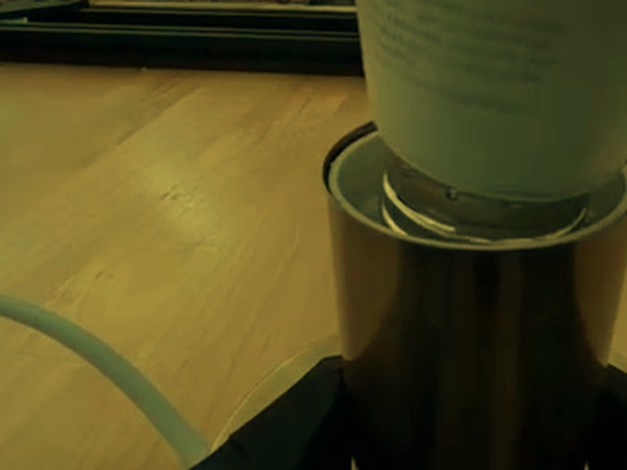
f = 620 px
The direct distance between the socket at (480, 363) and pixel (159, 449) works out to 94 millimeters.
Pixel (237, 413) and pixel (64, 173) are 168 millimeters apart.
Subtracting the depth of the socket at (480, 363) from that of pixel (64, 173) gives 204 millimeters.
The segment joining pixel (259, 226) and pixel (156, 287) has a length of 44 millimeters.
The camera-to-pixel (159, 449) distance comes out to 142 millimeters.
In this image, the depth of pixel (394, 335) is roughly 77 millimeters.
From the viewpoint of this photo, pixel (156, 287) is 197 millimeters away.
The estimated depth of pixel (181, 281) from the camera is 199 millimeters.
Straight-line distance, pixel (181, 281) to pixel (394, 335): 132 millimeters.
